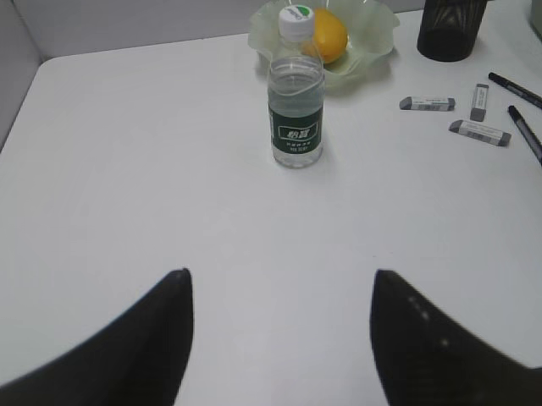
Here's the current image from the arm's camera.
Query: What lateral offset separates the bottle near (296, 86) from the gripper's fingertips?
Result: Right by 2.0 cm
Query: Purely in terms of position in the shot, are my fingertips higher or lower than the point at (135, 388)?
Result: Higher
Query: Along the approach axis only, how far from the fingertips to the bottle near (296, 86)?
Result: 31.4 cm
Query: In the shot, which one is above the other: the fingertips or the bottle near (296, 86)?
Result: The bottle near (296, 86)
